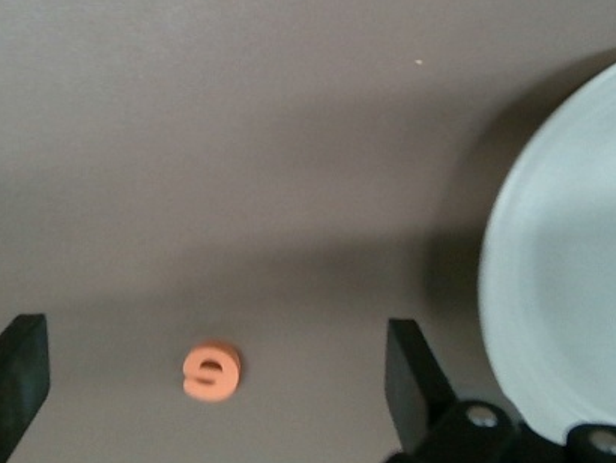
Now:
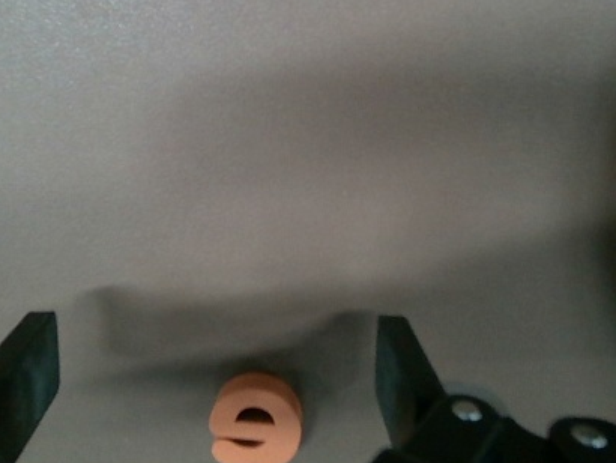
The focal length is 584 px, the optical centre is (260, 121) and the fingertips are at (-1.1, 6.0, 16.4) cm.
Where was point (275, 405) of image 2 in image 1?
[223, 358]
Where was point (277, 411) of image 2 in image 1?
[224, 362]
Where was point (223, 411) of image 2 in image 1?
[191, 361]
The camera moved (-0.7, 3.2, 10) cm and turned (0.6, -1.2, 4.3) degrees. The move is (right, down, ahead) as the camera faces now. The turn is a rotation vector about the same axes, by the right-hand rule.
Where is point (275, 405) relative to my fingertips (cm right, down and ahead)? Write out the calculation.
In image 1: (223, 358)
Lens distortion: small
Without the rotation = (223, 358) rotated by (-0.6, 1.2, -4.3) degrees = (253, 367)
Disparity in y = 367 - 405 = -38 px
Pixels from centre = 367 - 121 = 246 px
Depth = (focal length · move down - pixels from centre · move ahead) / disparity = (584 · 3.2 - 246 · 10) / (-38) = (1868.8 - 2460) / (-38) = -591.2 / (-38) = 15.6 cm
Right of the camera = (x - centre x) · depth / focal length = (275 - 260) · 15.6 / 584 = 0.4 cm
Down from the camera = (y - centre y) · depth / focal length = (405 - 121) · 15.6 / 584 = 7.6 cm
From the fingertips = (right, down, depth) - fingertips = (0.4, 7.6, 15.6) - (-1.1, 6.0, 16.4) = (1.5, 1.6, -0.8) cm
Would closing now pinch that exact spot? maybe
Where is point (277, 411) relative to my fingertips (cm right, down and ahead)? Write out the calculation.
In image 1: (224, 362)
Lens distortion: small
Without the rotation = (224, 362) rotated by (-0.6, 1.2, -4.3) degrees = (255, 371)
Disparity in y = 371 - 411 = -40 px
Pixels from centre = 371 - 121 = 250 px
Depth = (focal length · move down - pixels from centre · move ahead) / disparity = (584 · 3.2 - 250 · 10) / (-40) = (1868.8 - 2500) / (-40) = -631.2 / (-40) = 15.8 cm
Right of the camera = (x - centre x) · depth / focal length = (277 - 260) · 15.8 / 584 = 0.5 cm
Down from the camera = (y - centre y) · depth / focal length = (411 - 121) · 15.8 / 584 = 7.8 cm
From the fingertips = (right, down, depth) - fingertips = (0.5, 7.8, 15.8) - (-1.1, 6.0, 16.4) = (1.6, 1.8, -0.6) cm
Would closing now pinch that exact spot? no
